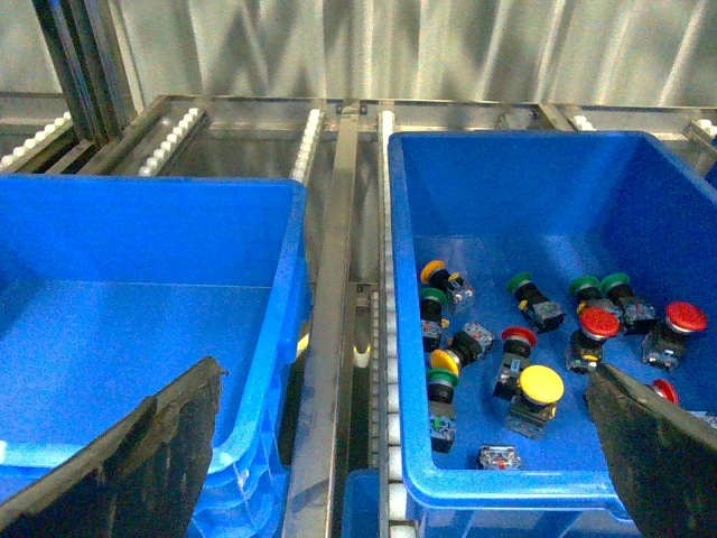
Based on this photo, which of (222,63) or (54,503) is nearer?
(54,503)

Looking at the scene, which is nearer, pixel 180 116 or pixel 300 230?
pixel 300 230

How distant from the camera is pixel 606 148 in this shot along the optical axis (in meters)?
0.630

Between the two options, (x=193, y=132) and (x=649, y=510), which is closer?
(x=649, y=510)

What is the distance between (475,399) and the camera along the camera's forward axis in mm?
499

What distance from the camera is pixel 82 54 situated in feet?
2.790

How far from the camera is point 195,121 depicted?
952 mm

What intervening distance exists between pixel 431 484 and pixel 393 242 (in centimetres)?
23.9

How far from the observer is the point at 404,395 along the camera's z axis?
1.007 feet

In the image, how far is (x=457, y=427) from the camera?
471 mm

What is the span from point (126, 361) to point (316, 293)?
23.8 cm

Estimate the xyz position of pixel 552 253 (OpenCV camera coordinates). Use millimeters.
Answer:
(303, -32, 690)

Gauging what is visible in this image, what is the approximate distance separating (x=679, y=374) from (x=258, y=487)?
483mm

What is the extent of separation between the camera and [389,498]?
0.378m

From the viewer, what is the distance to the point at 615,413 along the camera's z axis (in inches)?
3.51

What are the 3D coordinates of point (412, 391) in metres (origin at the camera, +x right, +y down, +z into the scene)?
(0.039, 0.081, 0.309)

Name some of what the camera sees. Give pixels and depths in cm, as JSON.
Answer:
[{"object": "silvery steel roller rack", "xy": [337, 280], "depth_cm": 55.6}]

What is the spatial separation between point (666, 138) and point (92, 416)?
3.812ft
